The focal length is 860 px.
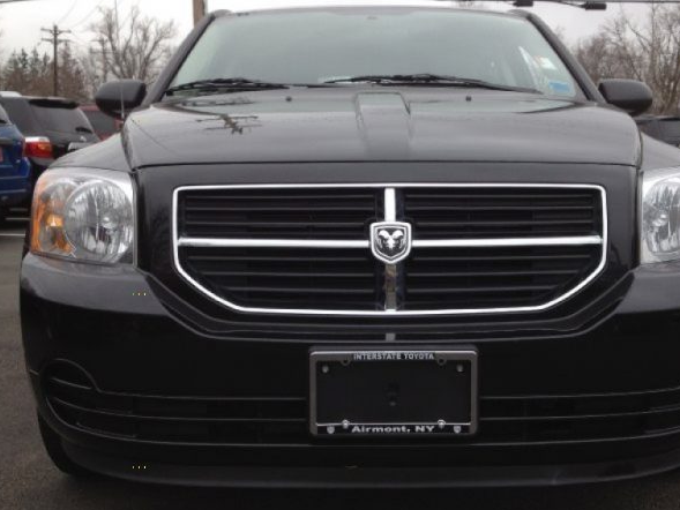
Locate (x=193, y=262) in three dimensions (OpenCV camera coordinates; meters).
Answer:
(-0.35, 0.02, 2.07)

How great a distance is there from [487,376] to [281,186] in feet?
2.15

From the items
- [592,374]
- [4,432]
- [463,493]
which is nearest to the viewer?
[592,374]

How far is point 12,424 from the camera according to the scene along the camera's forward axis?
331cm

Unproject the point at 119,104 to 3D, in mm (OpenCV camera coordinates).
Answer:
(-903, -618, 3523)

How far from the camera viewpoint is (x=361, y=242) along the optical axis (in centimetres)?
202

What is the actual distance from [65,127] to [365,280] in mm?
10398

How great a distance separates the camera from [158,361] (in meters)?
1.99

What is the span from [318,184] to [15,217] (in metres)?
11.1

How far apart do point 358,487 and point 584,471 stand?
542 millimetres

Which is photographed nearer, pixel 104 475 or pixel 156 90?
pixel 104 475

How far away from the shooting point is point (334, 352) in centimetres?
194

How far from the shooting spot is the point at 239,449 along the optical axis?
2.01 meters

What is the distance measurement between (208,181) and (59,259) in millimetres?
459

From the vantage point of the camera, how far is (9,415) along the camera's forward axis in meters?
3.40

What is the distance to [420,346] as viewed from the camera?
76.5 inches

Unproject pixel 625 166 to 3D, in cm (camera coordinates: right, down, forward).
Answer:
(72, -22, 213)

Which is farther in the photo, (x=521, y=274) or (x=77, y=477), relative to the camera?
(x=77, y=477)

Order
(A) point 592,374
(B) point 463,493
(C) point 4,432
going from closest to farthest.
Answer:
(A) point 592,374 → (B) point 463,493 → (C) point 4,432

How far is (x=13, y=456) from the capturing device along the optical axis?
2961 millimetres

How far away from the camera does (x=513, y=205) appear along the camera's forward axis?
204 cm
